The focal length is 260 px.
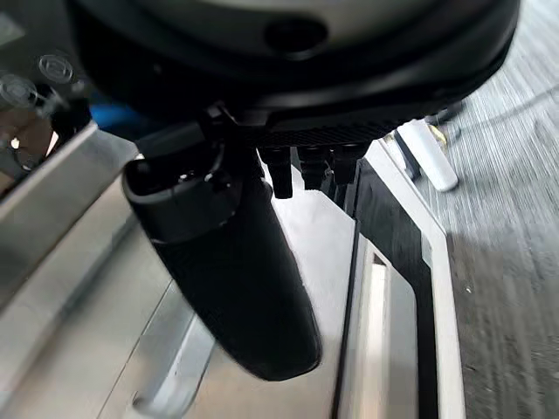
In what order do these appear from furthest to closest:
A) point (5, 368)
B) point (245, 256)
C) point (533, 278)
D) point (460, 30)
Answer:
point (533, 278) > point (5, 368) > point (245, 256) > point (460, 30)

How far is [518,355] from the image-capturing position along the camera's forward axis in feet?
1.319

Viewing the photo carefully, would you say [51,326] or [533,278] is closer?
[51,326]

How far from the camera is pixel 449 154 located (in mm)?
752

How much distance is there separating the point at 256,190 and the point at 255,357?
0.170ft

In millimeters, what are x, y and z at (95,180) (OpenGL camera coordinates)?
(-109, 22, -158)

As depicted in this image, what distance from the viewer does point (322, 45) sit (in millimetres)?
45

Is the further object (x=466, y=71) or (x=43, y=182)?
(x=43, y=182)

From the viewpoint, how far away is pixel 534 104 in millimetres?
652

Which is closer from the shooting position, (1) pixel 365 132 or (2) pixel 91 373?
(1) pixel 365 132

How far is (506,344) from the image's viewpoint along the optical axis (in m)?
0.421

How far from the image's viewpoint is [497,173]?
624 mm

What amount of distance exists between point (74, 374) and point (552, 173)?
0.795 meters

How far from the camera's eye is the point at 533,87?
68.0cm

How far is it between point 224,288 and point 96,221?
127mm

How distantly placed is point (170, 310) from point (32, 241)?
8.0 centimetres

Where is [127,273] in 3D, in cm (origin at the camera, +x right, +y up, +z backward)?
(-9.0, -3.4, -15.8)

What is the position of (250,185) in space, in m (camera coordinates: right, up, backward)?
(-0.007, 0.008, -0.064)

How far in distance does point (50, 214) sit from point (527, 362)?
0.603m

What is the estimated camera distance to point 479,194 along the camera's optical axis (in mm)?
624

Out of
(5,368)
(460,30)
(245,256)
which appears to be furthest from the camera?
(5,368)

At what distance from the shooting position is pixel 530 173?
0.565 m
